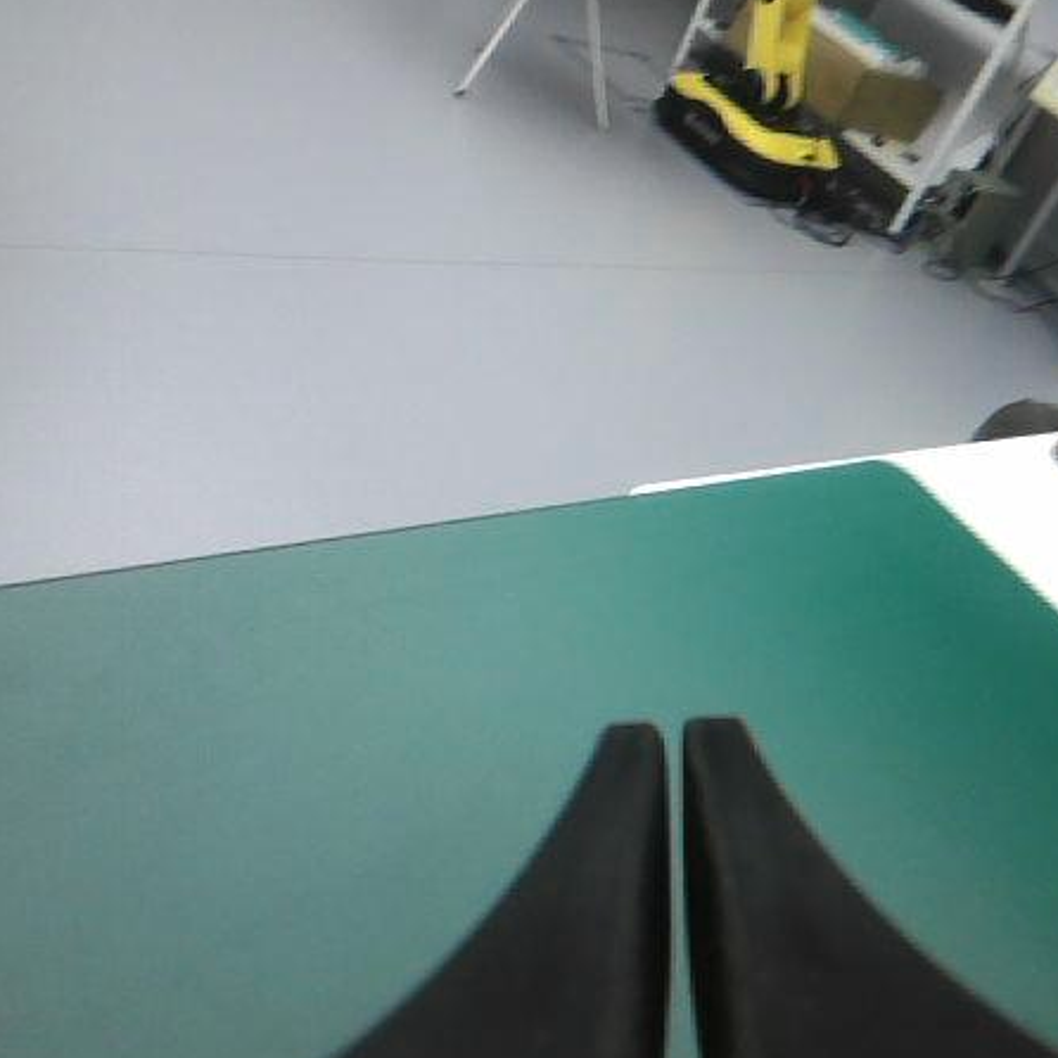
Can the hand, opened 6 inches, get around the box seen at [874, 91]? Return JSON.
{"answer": false}

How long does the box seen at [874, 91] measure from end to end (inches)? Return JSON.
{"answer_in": 24}

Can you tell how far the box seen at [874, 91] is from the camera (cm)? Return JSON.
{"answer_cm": 473}

